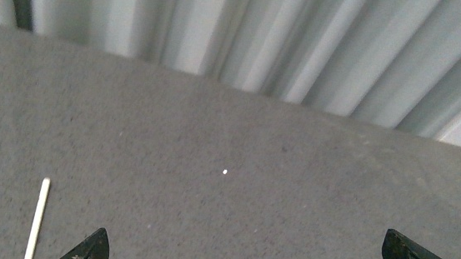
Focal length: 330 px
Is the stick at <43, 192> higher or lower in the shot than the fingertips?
Higher

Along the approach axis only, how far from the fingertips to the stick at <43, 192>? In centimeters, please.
20.9 centimetres

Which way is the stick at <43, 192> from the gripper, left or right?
Left

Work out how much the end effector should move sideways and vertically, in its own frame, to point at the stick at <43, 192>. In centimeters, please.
18.6 centimetres left / 13.2 centimetres down

